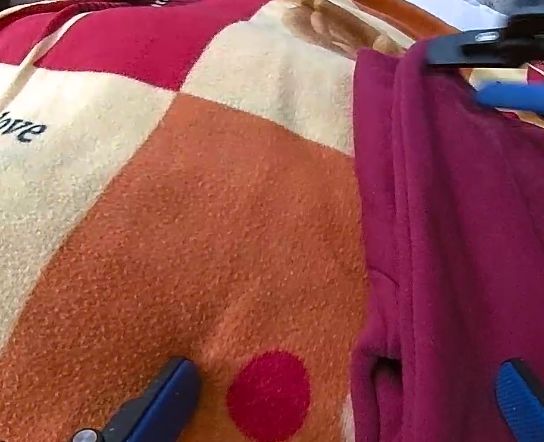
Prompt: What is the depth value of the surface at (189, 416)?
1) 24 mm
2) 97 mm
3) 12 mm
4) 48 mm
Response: 2) 97 mm

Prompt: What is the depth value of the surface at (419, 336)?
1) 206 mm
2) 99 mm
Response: 2) 99 mm

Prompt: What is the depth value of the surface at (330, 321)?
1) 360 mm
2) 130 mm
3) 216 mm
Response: 2) 130 mm

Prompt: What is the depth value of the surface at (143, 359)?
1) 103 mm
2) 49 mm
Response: 1) 103 mm

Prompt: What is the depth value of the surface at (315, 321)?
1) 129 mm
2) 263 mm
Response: 1) 129 mm

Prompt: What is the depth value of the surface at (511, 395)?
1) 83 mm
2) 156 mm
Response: 1) 83 mm

